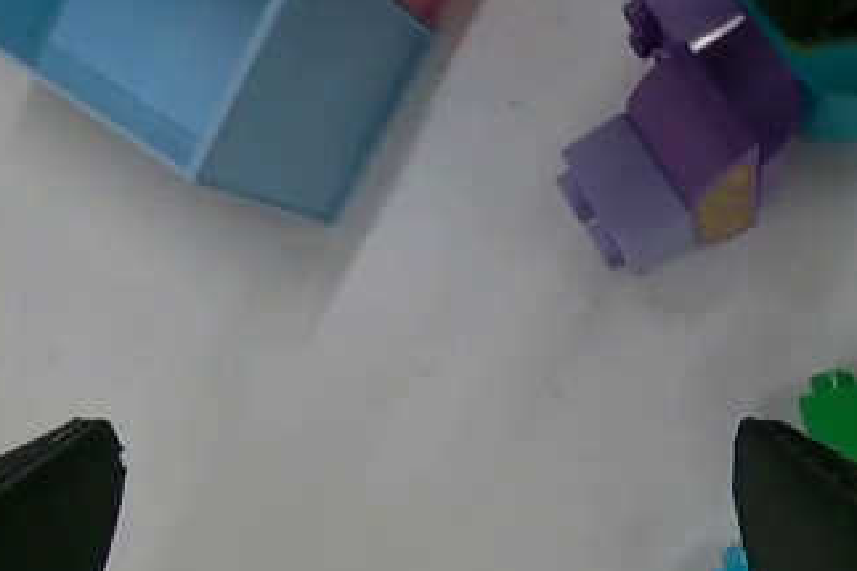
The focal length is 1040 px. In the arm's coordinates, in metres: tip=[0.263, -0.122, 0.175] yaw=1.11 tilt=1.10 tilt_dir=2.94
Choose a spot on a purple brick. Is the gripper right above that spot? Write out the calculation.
Purple brick: pixel (619, 192)
Going straight down, the gripper lands at: (694, 460)
Offset right in the picture ≈ -0.003 m
Offset up in the picture ≈ 0.065 m
Picture right, in the arm's axes = (cos(yaw), sin(yaw)) = (cos(1.11), sin(1.11)) = (0.445, 0.896)
Picture up, in the arm's axes = (-sin(yaw), cos(yaw)) = (-0.896, 0.445)
Move = offset right · picture right + offset up · picture up = -0.003 · (0.445, 0.896) + 0.065 · (-0.896, 0.445) = (-0.060, 0.026) m
Target = tip + move = (0.263, -0.122) + (-0.060, 0.026) = (0.203, -0.096) m
Distance to move = √((-0.060)² + 0.026²) = 0.065 m
Lined up (within 0.02 m)? 0.065 ≥ 0.02, so no
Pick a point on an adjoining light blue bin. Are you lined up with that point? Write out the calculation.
Adjoining light blue bin: pixel (218, 35)
Going straight down, the gripper lands at: (694, 460)
Offset right in the picture ≈ -0.164 m
Offset up in the picture ≈ 0.155 m
Picture right, in the arm's axes = (cos(yaw), sin(yaw)) = (cos(1.11), sin(1.11)) = (0.445, 0.896)
Picture up, in the arm's axes = (-sin(yaw), cos(yaw)) = (-0.896, 0.445)
Move = offset right · picture right + offset up · picture up = -0.164 · (0.445, 0.896) + 0.155 · (-0.896, 0.445) = (-0.212, -0.078) m
Target = tip + move = (0.263, -0.122) + (-0.212, -0.078) = (0.051, -0.200) m
Distance to move = √((-0.212)² + (-0.078)²) = 0.226 m
Lined up (within 0.02 m)? 0.226 ≥ 0.02, so no
